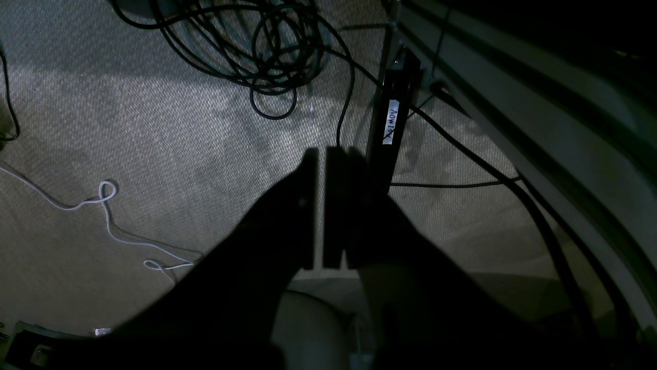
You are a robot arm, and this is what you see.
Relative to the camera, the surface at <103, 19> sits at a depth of 34.2 cm.
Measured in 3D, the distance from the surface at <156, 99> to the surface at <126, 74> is 4.6 cm.
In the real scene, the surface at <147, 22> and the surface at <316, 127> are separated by 24.9 cm, point to point.
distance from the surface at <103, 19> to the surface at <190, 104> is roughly 13.4 cm
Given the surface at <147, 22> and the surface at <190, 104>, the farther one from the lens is the surface at <190, 104>.
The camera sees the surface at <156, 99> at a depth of 40.1 cm.
